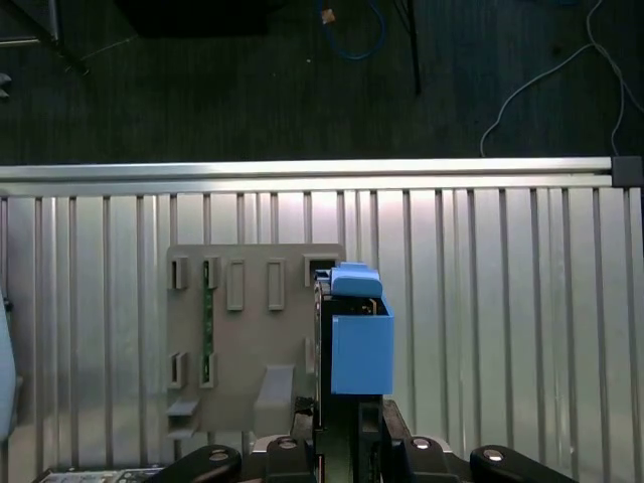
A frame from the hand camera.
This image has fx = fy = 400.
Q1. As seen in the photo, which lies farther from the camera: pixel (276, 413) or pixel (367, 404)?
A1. pixel (276, 413)

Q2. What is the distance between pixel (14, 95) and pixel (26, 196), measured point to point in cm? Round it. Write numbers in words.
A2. one hundred eleven centimetres

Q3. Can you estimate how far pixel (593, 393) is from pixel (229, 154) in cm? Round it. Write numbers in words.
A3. one hundred twelve centimetres

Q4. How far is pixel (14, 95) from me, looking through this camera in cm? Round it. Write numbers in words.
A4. one hundred twenty-six centimetres

